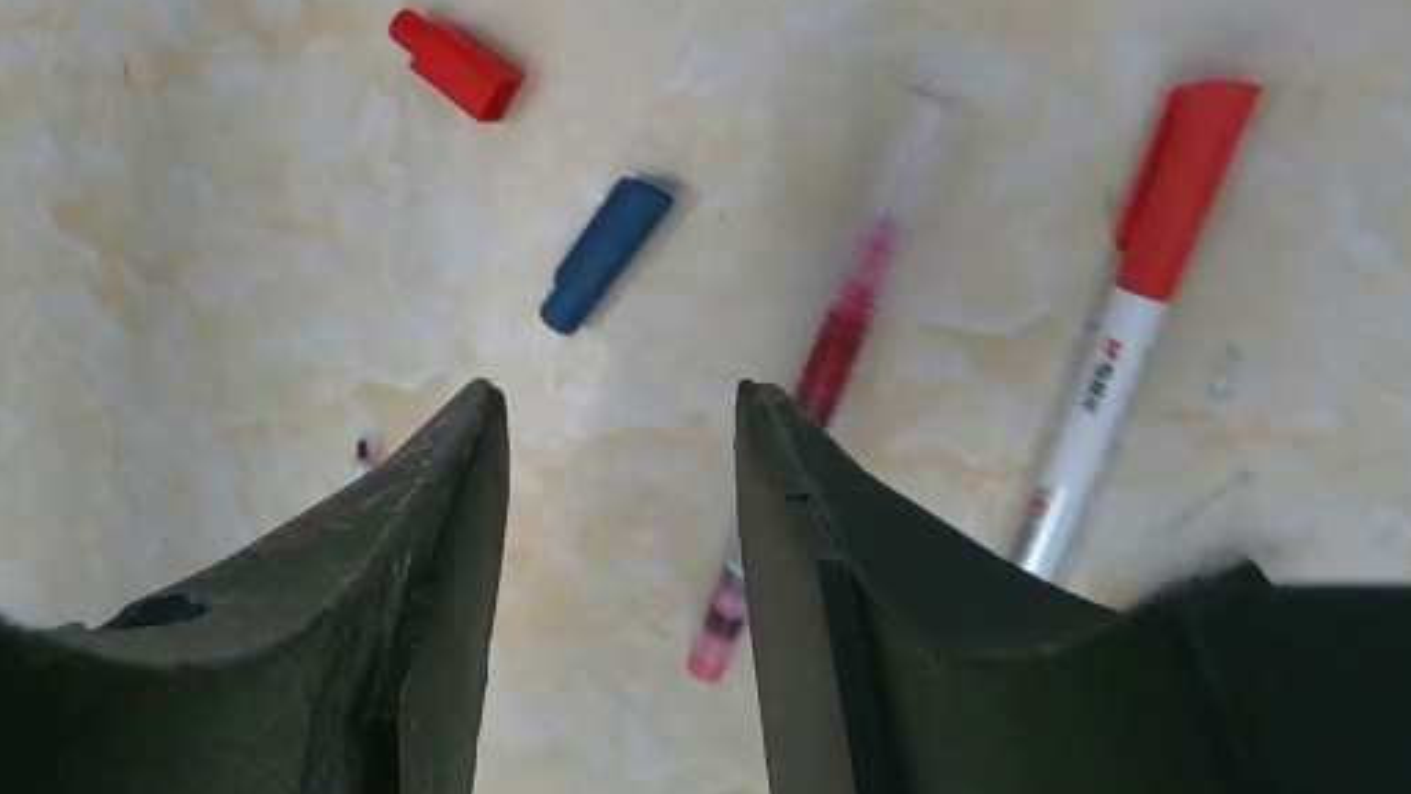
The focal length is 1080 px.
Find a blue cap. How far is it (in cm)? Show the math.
Location: (637, 202)
Edges: (549, 323), (653, 183)
Apparent size = √((653 − 549)² + (323 − 183)²) = 174 px
Real size ≈ 4.1 cm
Depth = focal length × real size ÷ apparent size = 1080 × 4.1 ÷ 174 = 25.4 cm
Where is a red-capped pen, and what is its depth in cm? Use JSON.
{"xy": [1200, 125], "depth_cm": 19.2}
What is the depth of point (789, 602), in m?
0.100
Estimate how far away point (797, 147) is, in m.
0.233
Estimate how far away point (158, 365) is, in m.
0.318
